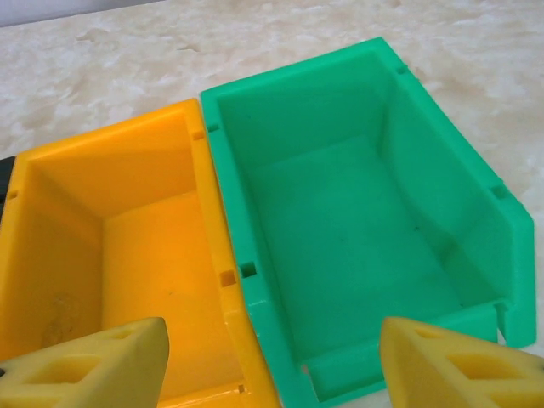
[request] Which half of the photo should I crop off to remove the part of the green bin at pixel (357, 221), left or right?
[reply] Right
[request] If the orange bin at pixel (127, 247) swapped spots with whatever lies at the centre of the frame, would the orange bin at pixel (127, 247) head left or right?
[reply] Right
